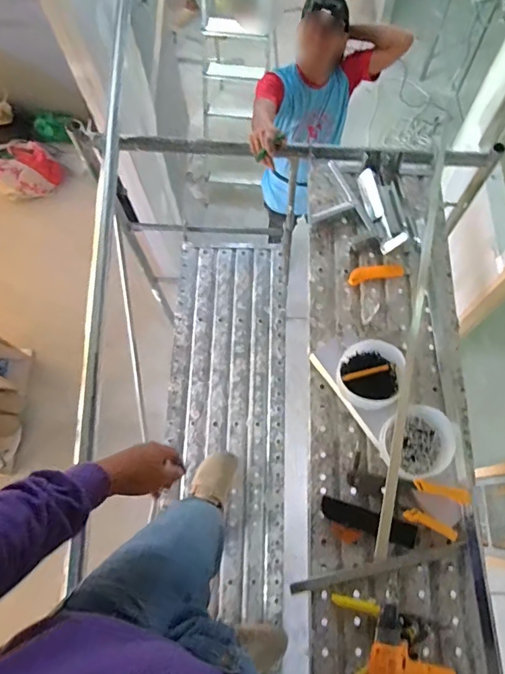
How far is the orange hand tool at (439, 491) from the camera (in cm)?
99.6
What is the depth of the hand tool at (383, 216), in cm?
120.1
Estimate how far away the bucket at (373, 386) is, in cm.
105.8
